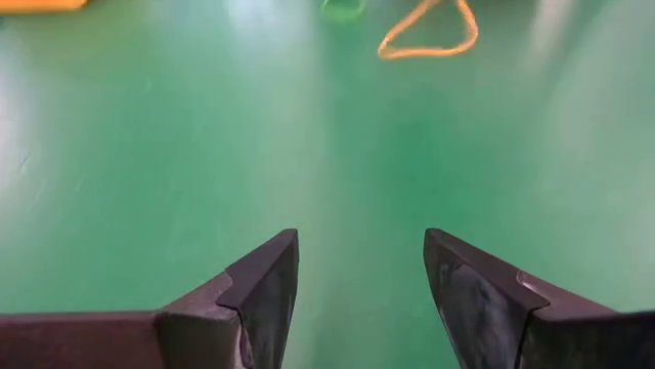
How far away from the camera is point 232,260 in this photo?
160mm

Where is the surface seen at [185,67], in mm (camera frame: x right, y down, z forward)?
(-115, -96, 261)

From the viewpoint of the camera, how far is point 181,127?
0.219 metres

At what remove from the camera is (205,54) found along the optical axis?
0.891 feet

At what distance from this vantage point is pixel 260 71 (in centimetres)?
25.4

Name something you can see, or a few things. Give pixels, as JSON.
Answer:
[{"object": "green band", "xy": [343, 8]}, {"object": "yellow band", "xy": [428, 37]}]

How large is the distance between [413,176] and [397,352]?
3.62 inches

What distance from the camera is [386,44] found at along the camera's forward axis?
0.878 feet

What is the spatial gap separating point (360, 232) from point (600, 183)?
0.437ft

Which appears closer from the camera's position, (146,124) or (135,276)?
(135,276)

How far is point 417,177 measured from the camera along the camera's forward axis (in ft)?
0.608

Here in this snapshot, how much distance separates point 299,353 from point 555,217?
0.140 meters

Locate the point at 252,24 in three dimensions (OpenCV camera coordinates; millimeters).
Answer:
(-71, -148, 299)

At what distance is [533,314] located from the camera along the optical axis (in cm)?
5.7

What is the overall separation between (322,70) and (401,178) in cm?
11.5

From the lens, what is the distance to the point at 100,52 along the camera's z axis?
0.281 metres

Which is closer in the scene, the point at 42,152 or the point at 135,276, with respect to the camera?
the point at 135,276
